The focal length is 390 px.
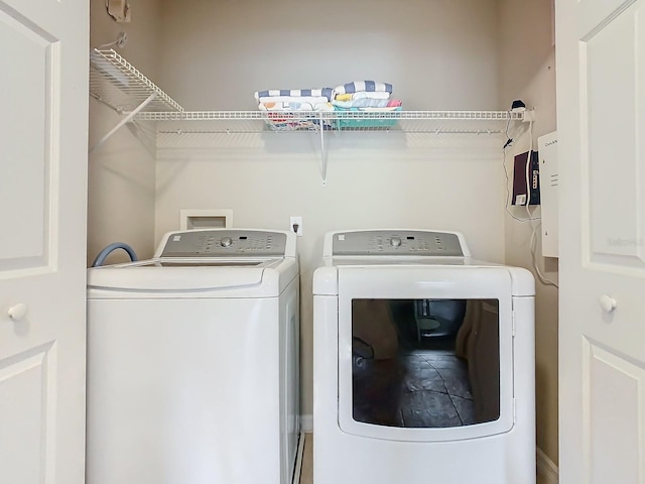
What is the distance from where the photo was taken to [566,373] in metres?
1.02

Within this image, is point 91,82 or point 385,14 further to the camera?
point 385,14

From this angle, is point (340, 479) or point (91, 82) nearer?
point (340, 479)

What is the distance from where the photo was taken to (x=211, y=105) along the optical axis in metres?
2.08

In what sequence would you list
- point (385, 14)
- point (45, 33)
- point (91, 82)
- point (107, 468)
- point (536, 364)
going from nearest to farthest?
point (45, 33) → point (107, 468) → point (91, 82) → point (536, 364) → point (385, 14)

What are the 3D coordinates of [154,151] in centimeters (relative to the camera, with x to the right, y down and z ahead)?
(-89, -48, 205)

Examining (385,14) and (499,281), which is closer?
(499,281)

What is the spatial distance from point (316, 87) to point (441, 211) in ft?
3.11

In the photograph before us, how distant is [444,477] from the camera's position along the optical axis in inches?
47.3

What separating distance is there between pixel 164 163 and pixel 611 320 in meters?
2.01

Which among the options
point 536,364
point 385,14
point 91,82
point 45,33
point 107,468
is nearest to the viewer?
point 45,33

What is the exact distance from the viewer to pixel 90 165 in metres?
1.46

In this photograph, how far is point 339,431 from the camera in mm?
1205

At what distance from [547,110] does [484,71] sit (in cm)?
58

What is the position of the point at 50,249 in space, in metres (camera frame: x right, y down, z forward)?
(-0.67, 0.02, 0.95)

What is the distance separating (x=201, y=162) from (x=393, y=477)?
5.55 feet

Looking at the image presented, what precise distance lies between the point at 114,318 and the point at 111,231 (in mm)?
633

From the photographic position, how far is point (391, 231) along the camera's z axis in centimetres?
185

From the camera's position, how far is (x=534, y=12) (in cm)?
171

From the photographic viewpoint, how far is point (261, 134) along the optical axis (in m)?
2.06

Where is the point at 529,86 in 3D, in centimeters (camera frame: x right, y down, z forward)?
(95, -71, 177)

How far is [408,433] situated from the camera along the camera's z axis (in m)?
1.20

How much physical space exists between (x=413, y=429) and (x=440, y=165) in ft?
4.48
